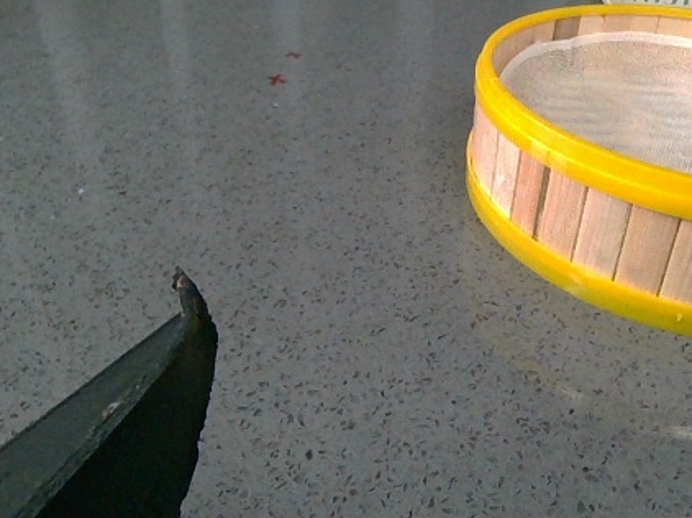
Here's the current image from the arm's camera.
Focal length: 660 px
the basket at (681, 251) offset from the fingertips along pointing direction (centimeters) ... 11
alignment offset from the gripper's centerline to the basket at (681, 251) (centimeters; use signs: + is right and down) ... [8, 7]
